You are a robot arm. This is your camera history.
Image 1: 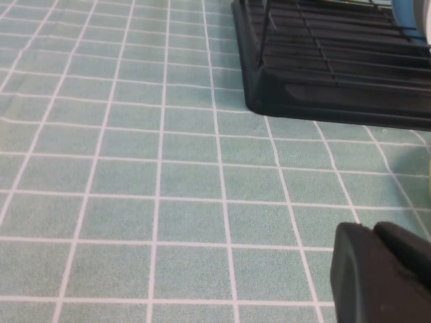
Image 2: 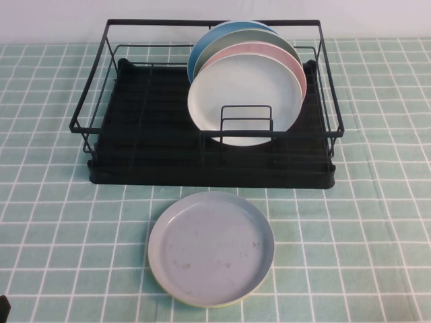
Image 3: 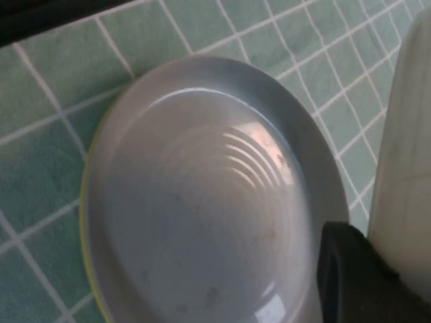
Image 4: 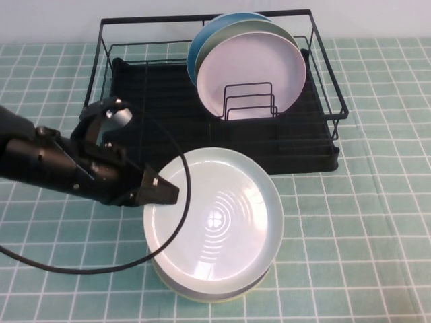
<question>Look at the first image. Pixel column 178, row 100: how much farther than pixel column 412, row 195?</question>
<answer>~0.069 m</answer>
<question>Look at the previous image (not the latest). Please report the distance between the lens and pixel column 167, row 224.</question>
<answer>~0.215 m</answer>
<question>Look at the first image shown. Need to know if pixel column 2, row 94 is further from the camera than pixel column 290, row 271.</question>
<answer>yes</answer>
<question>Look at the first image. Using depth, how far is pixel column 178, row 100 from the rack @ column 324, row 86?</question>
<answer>~0.146 m</answer>
